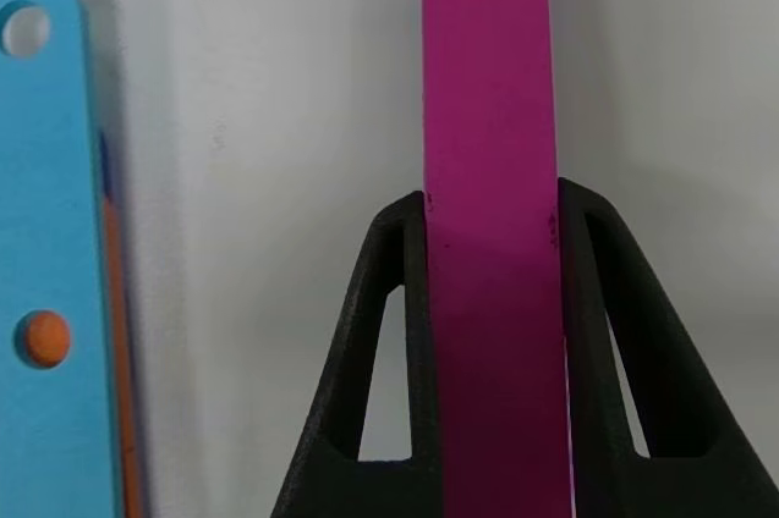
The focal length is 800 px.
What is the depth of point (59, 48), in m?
0.13
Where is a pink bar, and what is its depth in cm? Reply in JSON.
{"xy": [491, 106], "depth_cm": 12.2}
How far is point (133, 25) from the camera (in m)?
0.14
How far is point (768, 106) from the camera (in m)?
0.13
